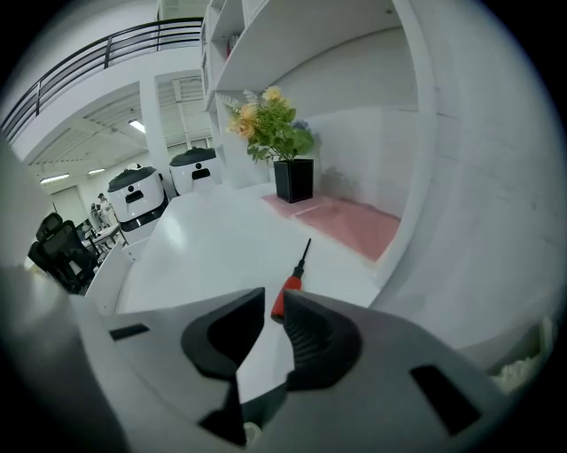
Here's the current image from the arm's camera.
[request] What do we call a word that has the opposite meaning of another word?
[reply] It is called an antonym.
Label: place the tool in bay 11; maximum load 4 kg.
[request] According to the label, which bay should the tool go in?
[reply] The tool should go in bay 11.
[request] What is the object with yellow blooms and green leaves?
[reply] It is a flower arrangement in a pot.
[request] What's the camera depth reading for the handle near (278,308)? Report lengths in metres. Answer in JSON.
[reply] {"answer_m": 0.137}
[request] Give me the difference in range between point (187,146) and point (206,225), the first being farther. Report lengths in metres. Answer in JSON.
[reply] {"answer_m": 3.689}
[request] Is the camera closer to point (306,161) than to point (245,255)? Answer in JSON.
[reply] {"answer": false}
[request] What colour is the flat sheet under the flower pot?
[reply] Pink.
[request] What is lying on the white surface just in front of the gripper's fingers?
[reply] It is a screwdriver.
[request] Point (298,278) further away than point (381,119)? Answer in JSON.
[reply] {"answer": false}
